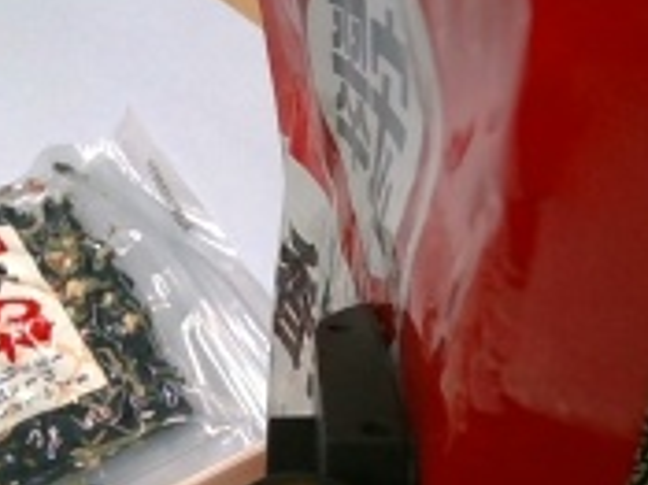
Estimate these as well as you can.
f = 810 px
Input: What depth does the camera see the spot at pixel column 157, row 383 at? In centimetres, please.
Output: That's 27.8 centimetres.
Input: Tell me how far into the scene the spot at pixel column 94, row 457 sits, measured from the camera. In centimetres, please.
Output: The depth is 25.6 centimetres.
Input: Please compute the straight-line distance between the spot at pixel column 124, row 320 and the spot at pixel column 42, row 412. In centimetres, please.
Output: Roughly 4.7 centimetres.
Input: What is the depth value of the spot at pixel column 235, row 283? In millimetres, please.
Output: The depth is 327 millimetres.
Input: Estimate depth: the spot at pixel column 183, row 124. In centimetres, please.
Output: 41.5 centimetres, roughly.
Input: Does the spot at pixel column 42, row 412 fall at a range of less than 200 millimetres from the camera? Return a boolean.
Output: False
